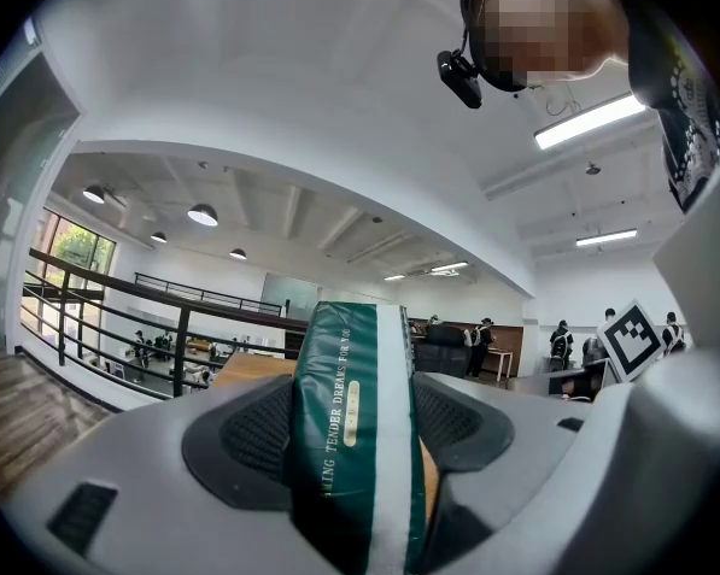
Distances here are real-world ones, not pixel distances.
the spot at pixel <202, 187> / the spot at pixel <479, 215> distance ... 6.02 meters.
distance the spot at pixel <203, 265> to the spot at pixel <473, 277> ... 8.59 meters.
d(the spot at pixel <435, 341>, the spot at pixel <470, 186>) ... 2.51 meters.
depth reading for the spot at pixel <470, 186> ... 2.41 meters.
